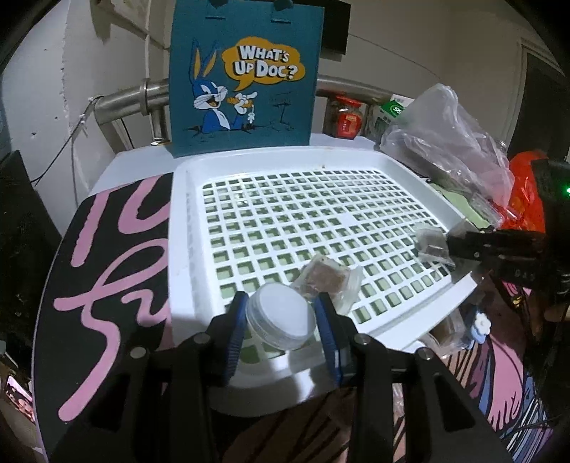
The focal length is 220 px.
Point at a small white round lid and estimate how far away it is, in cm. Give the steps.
Pixel: (284, 307)
Edges: (259, 290), (313, 331)
Span in pixels = sqrt((313 - 259)**2 + (331 - 290)**2) = 68 px
Physical span ~ 3.7 cm
Depth = focal length * physical span / span in pixels = 220 * 3.7 / 68 = 12.0 cm
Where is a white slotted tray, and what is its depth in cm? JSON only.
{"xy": [252, 216], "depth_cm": 19.4}
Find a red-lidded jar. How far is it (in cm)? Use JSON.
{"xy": [343, 116], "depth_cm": 41.0}
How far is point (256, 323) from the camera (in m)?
0.109
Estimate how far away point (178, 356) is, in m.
0.064
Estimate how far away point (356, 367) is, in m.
0.066
